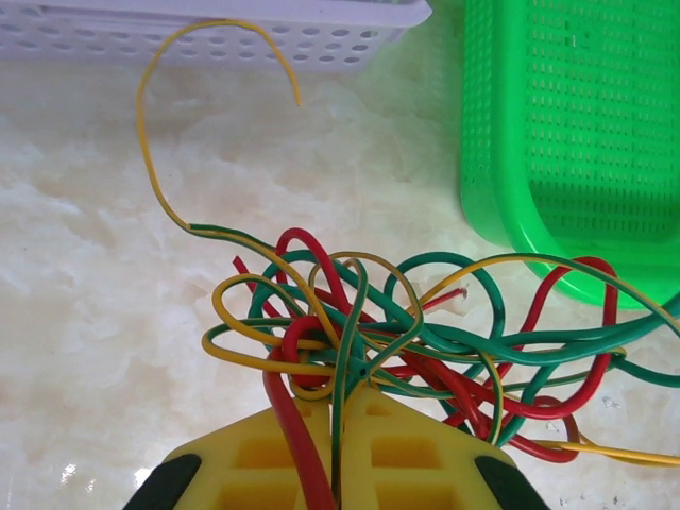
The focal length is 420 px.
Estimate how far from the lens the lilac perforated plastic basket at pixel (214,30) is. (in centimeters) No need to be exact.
19
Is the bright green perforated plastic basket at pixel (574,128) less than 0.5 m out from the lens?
yes
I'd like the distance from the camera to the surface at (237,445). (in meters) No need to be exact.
0.07
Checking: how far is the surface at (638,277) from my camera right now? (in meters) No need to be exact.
0.20
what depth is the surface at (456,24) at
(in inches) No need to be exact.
11
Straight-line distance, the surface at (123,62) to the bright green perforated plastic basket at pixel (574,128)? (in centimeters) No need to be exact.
30
